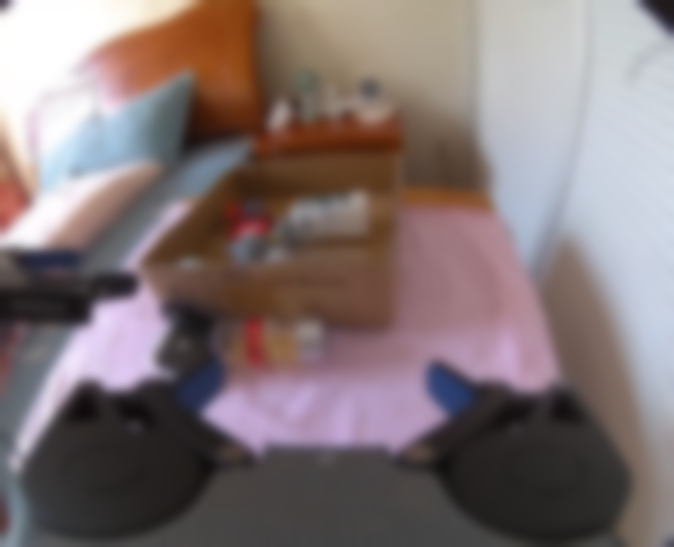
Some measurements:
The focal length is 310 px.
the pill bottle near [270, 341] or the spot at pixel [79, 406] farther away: the pill bottle near [270, 341]
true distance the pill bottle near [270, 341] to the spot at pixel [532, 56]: 33 inches
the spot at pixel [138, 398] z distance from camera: 3 inches
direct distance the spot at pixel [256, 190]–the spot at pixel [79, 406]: 18 inches
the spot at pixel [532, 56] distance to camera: 18 inches
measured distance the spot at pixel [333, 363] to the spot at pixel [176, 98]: 46 inches
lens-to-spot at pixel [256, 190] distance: 19 inches
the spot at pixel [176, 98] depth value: 36 inches
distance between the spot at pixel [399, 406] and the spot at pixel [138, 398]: 8 inches
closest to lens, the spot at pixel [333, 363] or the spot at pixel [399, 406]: the spot at pixel [399, 406]
